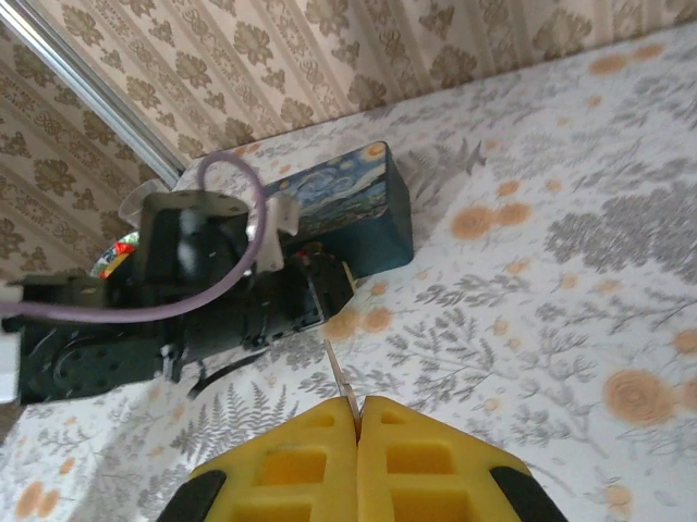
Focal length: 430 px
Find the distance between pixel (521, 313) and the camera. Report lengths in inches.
14.3 inches
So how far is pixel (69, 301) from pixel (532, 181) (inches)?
16.7 inches
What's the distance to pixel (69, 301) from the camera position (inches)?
10.5 inches
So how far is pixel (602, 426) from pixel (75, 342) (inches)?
13.5 inches
